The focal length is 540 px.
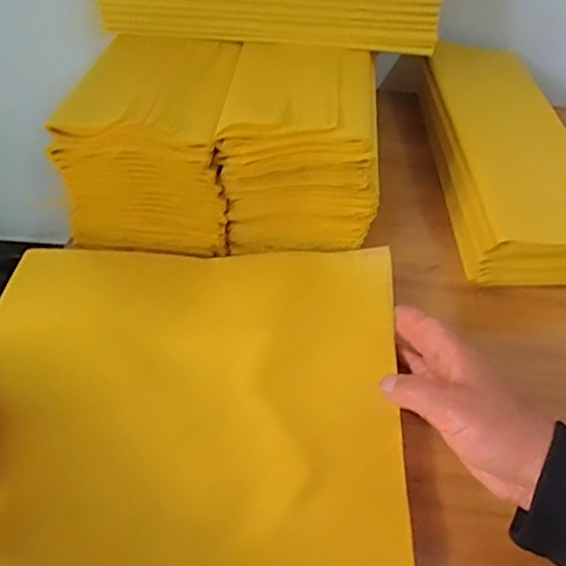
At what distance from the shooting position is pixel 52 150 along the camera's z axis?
0.424 m

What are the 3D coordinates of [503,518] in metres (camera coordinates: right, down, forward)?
(0.143, 0.153, 0.353)

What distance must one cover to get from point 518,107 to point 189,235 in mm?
342

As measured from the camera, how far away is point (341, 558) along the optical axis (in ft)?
1.040

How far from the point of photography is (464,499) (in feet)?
1.189

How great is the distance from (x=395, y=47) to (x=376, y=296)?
0.804ft

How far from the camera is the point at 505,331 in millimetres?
444

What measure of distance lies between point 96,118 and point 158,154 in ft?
0.181

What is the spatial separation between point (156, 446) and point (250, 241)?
19.9 cm

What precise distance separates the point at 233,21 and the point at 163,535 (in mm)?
440

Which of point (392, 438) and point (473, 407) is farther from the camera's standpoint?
point (392, 438)

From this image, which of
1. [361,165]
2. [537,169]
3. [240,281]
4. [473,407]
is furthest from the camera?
[537,169]

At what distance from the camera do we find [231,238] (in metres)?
0.485

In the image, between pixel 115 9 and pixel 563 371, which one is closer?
pixel 563 371

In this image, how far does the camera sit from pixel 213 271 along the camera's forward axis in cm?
45.9

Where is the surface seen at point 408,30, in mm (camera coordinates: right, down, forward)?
(114, -231, 497)

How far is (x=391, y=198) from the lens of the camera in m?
0.545

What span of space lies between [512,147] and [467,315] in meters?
0.175

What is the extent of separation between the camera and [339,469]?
0.350 metres

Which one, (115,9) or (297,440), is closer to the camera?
(297,440)

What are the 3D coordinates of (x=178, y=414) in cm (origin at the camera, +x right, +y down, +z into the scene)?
(-7.1, 9.0, 37.0)

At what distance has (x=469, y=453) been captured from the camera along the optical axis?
1.002ft

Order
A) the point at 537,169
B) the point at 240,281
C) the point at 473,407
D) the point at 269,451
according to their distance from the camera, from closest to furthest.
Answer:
the point at 473,407 < the point at 269,451 < the point at 240,281 < the point at 537,169
